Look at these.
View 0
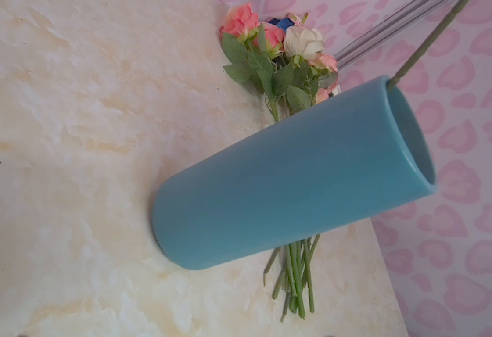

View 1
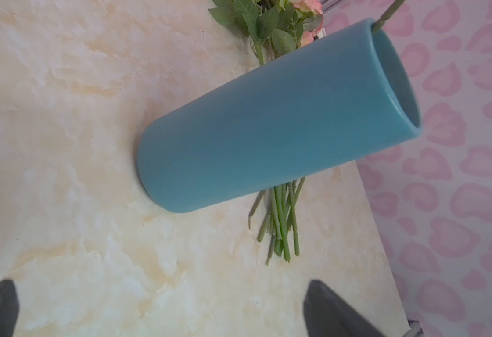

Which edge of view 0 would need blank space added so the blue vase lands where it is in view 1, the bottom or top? Bottom
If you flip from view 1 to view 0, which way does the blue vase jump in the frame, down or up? Down
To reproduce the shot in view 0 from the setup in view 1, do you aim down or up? Up
